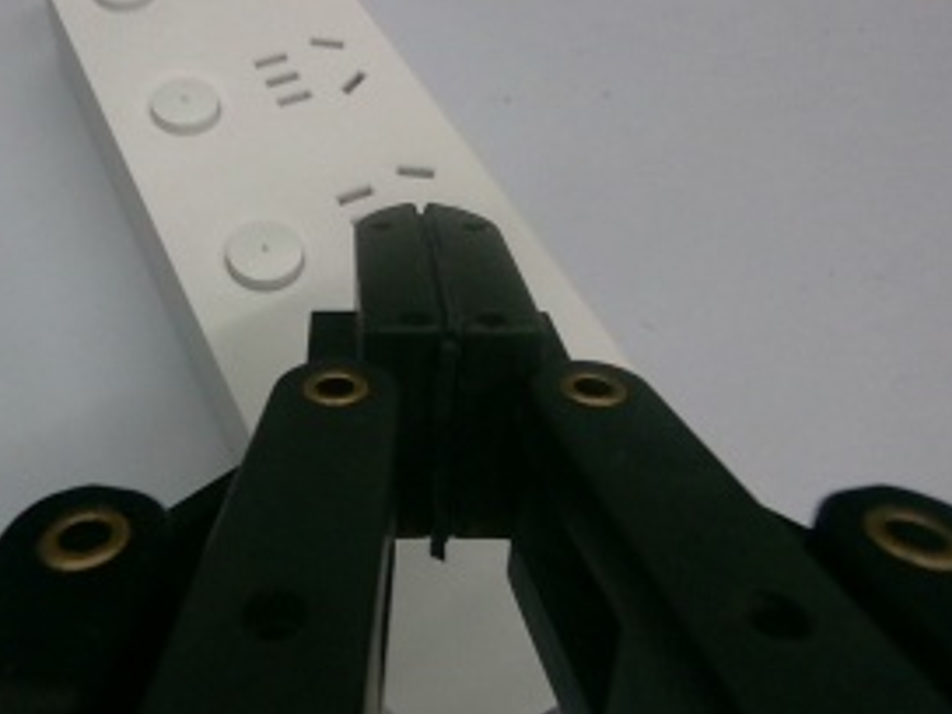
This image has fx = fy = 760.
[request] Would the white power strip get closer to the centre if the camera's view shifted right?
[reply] no
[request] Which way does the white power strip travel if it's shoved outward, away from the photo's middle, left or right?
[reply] left
